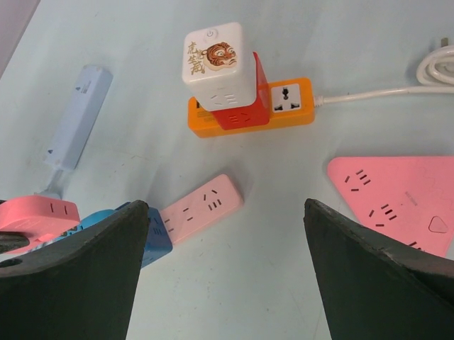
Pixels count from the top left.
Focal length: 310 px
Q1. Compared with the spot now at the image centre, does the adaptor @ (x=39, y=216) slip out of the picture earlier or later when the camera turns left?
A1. Later

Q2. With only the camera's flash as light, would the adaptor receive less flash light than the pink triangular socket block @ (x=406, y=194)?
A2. No

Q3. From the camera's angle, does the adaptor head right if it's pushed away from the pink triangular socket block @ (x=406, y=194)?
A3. No

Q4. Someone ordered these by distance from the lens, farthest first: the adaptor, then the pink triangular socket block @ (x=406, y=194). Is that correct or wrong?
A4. Wrong

